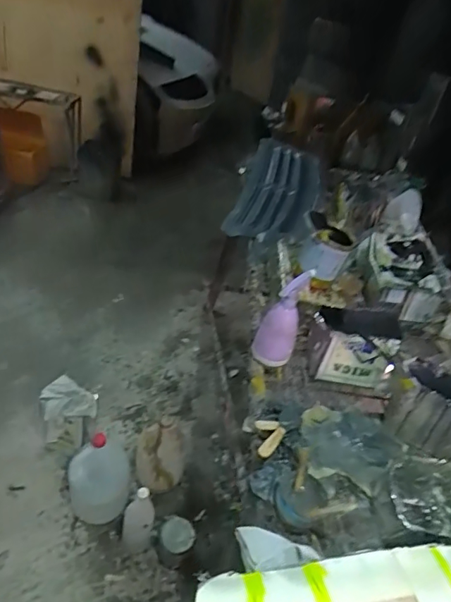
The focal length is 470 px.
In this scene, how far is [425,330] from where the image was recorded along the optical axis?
1.158 meters

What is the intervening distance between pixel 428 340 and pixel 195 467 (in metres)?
0.903

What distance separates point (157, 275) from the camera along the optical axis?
2285mm

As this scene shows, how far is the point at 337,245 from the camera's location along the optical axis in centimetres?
97.9

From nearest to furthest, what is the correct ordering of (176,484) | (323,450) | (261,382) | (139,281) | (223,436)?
1. (323,450)
2. (261,382)
3. (176,484)
4. (223,436)
5. (139,281)

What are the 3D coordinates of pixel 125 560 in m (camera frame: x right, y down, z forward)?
(-0.282, 0.733, 1.321)

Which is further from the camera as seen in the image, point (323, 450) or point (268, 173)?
point (268, 173)

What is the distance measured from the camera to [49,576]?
1.258 m

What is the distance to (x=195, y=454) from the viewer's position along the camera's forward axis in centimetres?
163.1

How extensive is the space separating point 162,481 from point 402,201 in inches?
44.95

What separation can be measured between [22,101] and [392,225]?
204.7cm

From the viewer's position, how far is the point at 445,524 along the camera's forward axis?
0.765m

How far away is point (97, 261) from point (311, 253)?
140.8 centimetres

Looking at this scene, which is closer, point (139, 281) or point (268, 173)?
point (268, 173)

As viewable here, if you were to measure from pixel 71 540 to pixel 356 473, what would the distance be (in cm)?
94.6

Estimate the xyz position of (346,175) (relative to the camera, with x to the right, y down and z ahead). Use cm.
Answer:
(44.4, -46.3, 171.6)

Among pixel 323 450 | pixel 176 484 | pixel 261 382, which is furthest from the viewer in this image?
pixel 176 484

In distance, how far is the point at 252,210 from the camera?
1504mm

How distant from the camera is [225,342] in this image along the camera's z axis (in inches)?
86.91

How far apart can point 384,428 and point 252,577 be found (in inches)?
17.87

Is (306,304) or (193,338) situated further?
(193,338)

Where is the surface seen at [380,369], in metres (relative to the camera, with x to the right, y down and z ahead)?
(0.318, 0.140, 0.961)

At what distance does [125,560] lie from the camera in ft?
4.332
